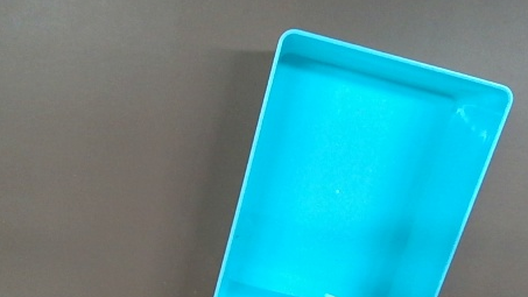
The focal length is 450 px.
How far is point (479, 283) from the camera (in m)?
0.597
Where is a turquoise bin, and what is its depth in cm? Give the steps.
Pixel: (375, 142)
Opposite edges: (246, 172), (461, 230)
Size in pixels = sqrt((461 - 246)^2 + (230 - 172)^2) = 223 px
True size: about 25.2 cm
Depth = focal length * true size / size in pixels = 450 * 25.2 / 223 = 50.9 cm
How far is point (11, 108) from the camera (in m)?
0.545
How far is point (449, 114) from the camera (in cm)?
53.9
